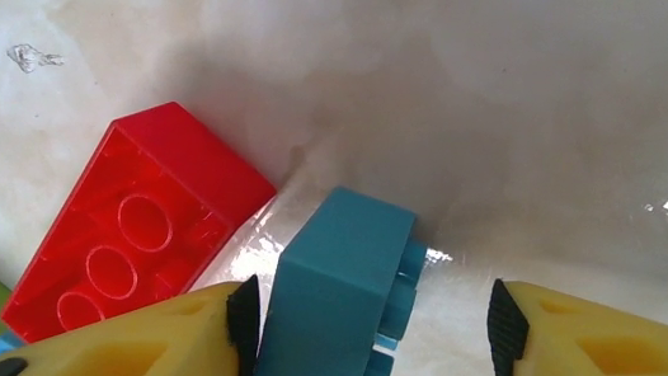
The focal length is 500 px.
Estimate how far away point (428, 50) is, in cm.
10.0
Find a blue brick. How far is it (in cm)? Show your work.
Position in the image: (348, 273)
Edges: (272, 291), (406, 323)
Size in the image = √((406 - 272)² + (323 - 291)²) = 138 px
Physical size ≈ 2.5 cm
Distance = focal length × physical size / size in the image = 500 × 2.5 / 138 = 9.1 cm
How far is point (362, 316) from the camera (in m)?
0.084
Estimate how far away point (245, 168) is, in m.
0.110
